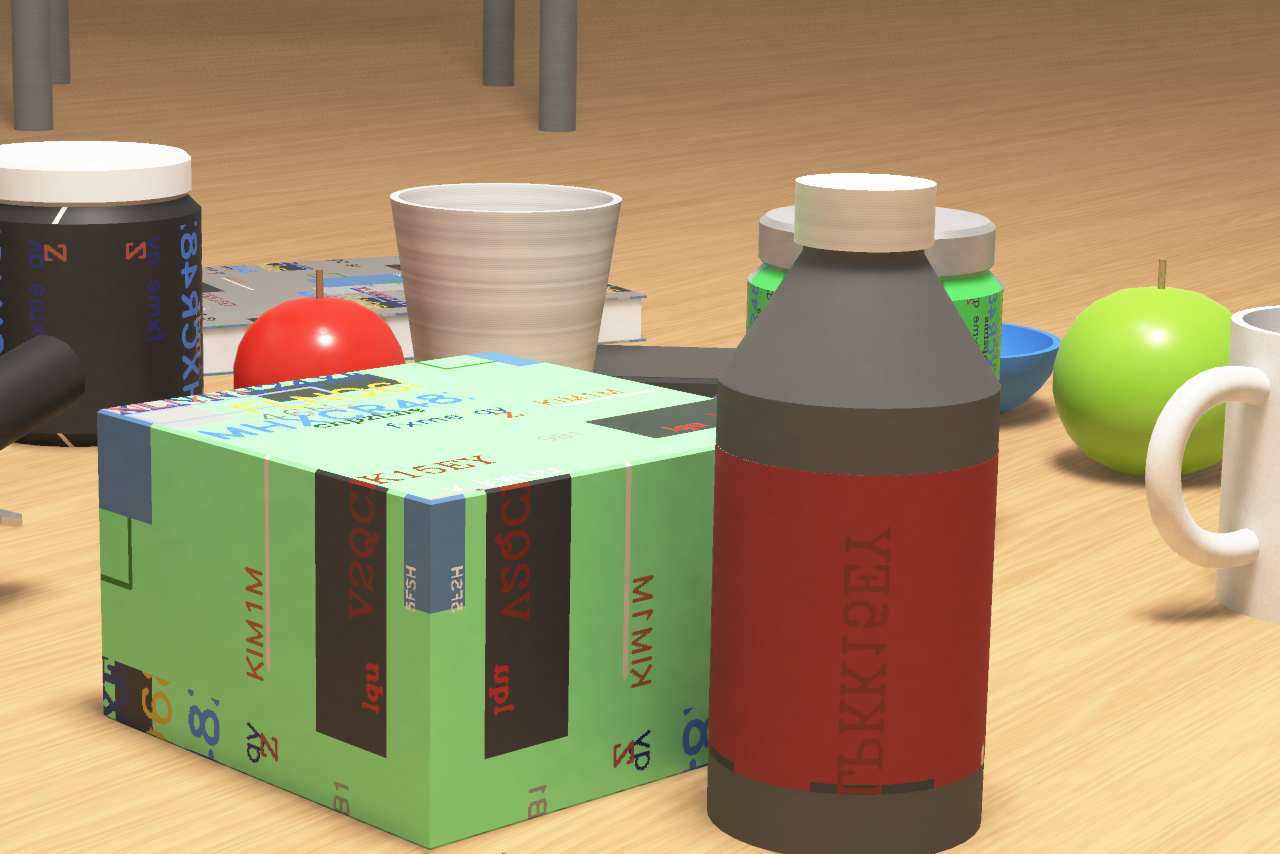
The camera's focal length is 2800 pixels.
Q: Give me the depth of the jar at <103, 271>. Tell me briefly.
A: Roughly 96.6 centimetres.
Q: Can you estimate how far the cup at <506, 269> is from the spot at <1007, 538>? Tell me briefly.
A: Just about 21.4 centimetres.
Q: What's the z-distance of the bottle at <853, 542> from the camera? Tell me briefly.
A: Somewhere near 58.2 centimetres.
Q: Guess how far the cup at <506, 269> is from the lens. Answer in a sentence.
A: It's roughly 98.4 centimetres from the lens.
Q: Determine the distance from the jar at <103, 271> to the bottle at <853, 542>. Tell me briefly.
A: Around 45.4 centimetres, point to point.
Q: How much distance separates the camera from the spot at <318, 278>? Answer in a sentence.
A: I'd say 96.3 centimetres.
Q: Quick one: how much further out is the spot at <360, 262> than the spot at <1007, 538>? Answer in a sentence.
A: I'd say 40.6 centimetres.
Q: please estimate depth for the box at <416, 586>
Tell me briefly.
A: Depth: 58.8 centimetres.
